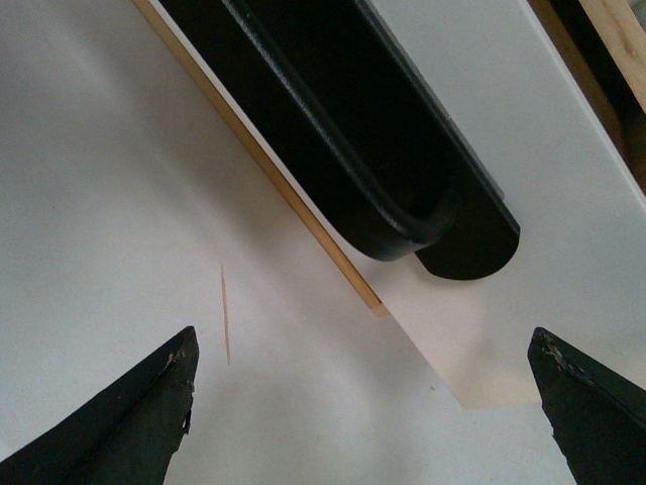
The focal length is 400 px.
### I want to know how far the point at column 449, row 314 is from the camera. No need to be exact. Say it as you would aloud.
Thirteen centimetres.

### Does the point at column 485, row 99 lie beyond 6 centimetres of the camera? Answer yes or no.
Yes.

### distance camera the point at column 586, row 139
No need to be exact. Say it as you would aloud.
Nine centimetres.

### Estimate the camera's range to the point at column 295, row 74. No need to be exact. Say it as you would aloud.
Eight centimetres.

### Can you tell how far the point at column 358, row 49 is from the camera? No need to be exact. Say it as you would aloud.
Nine centimetres.

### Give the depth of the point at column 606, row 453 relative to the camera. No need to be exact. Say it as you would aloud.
Eight centimetres.

